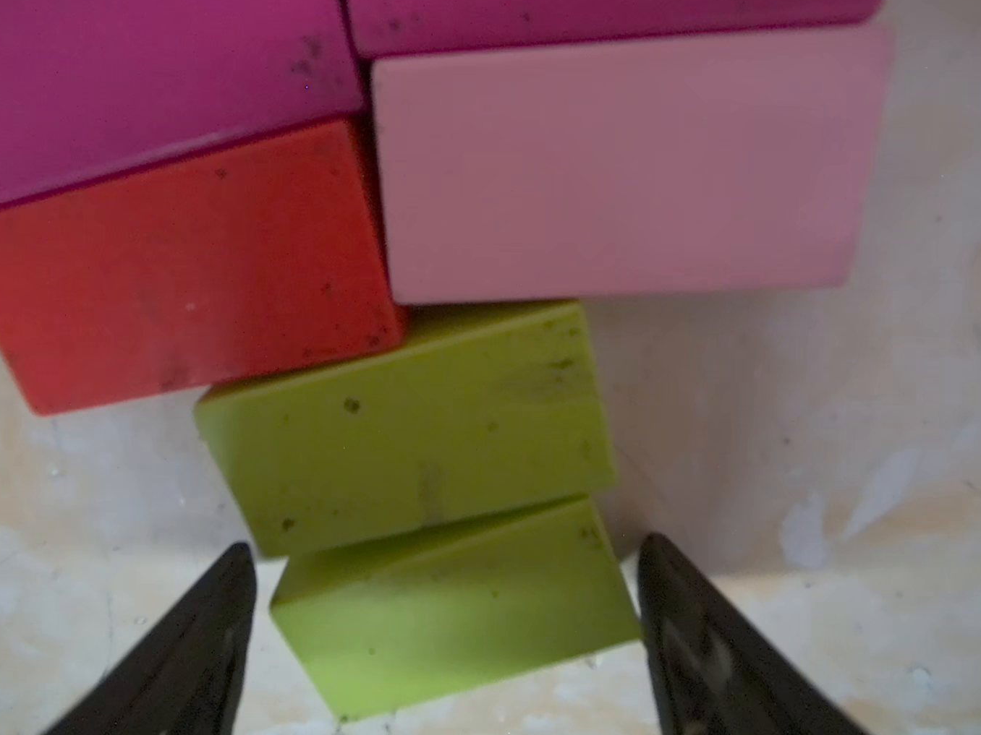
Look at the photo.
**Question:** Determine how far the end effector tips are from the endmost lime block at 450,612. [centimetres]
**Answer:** 1.2 centimeters

